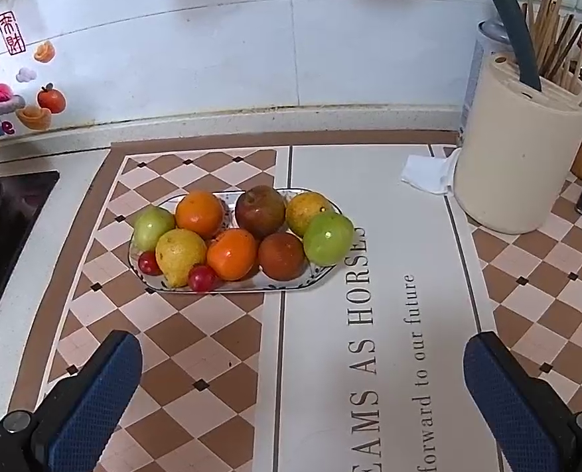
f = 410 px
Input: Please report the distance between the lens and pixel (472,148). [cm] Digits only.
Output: 48.2
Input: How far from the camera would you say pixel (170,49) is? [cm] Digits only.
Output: 56.1
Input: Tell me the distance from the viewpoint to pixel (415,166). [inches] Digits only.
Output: 23.1
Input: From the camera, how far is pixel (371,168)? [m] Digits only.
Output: 0.607
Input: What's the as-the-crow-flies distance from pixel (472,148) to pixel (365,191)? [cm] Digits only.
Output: 16.5
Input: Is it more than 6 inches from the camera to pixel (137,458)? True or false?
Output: True
